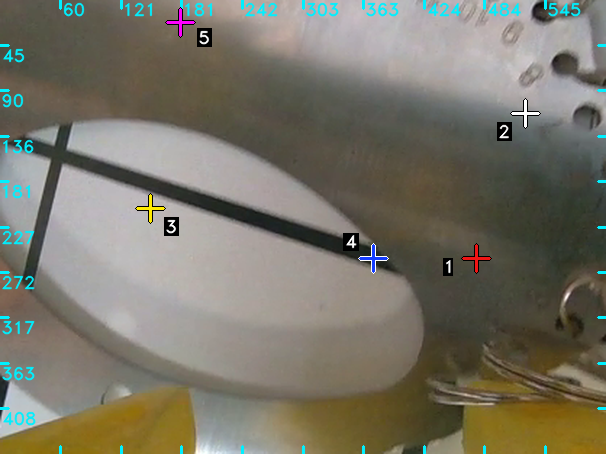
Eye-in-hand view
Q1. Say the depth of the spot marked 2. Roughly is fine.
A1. approximately 97 millimetres

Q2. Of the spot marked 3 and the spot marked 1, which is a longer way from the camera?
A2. the spot marked 3

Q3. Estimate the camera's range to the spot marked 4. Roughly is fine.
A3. approximately 108 millimetres

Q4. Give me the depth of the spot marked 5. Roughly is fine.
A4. approximately 125 millimetres

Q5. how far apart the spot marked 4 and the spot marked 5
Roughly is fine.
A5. approximately 67 millimetres

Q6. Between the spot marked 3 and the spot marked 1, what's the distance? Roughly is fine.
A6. approximately 71 millimetres

